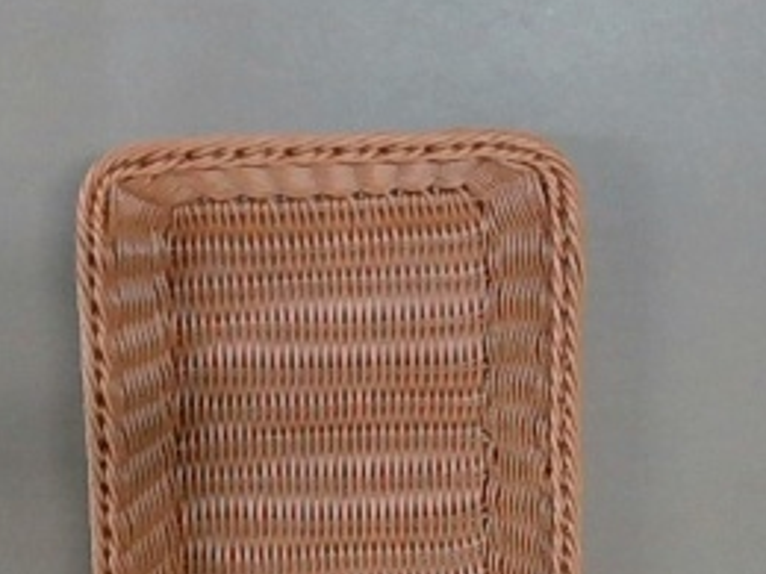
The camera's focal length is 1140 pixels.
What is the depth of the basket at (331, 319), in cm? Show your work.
Physical size ≈ 24.3 cm
Opposite edges: (91, 474), (577, 457)
Size in pixels = sqrt((577 - 91)^2 + (474 - 457)^2) = 486 px
Distance from the camera = focal length * physical size / size in pixels = 1140 * 24.3 / 486 = 57.0 cm
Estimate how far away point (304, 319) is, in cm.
61.7
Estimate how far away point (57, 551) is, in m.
0.630
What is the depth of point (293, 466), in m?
0.626
